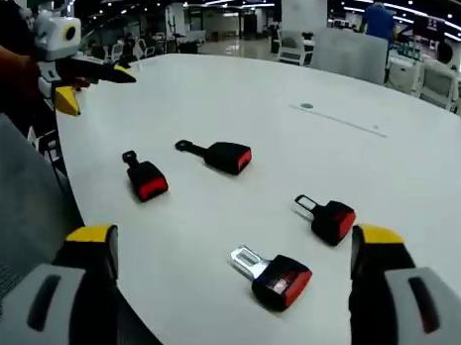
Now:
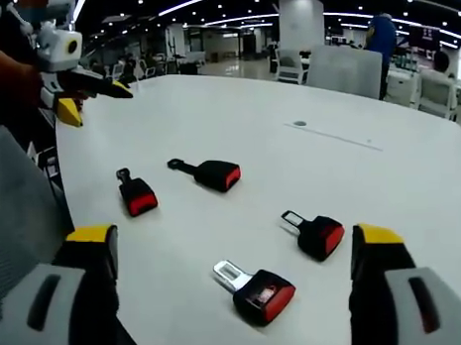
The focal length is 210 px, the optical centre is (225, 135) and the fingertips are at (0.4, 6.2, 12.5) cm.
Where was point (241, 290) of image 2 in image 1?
[260, 277]
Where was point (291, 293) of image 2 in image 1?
[308, 278]
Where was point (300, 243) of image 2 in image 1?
[314, 227]
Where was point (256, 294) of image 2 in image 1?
[275, 280]
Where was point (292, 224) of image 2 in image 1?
[306, 208]
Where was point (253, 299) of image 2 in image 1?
[273, 285]
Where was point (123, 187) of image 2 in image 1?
[131, 171]
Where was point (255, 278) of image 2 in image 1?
[273, 263]
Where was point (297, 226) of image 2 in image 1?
[311, 210]
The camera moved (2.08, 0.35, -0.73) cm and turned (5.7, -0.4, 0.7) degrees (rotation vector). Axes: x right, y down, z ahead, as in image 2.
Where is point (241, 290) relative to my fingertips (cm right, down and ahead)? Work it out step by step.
In image 1: (260, 277)
Lens distortion: too large to triangulate
Estimated depth ~ 15.6 cm
Right of the camera ~ 1.5 cm
Down from the camera ~ 14.5 cm
From the fingertips = (right, down, depth) - fingertips = (1.5, 14.5, 15.6) - (0.4, 6.2, 12.5) = (1.1, 8.3, 3.1) cm
Is that point where the fingertips would close? no
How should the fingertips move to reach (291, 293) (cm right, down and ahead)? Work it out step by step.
In image 1: (308, 278)
Lens distortion: too large to triangulate
Estimated depth ~ 15.1 cm
Right of the camera ~ 6.4 cm
Down from the camera ~ 15.2 cm
From the fingertips = (right, down, depth) - fingertips = (6.4, 15.2, 15.1) - (0.4, 6.2, 12.5) = (6.0, 9.0, 2.6) cm
Is that point where the fingertips would close? no
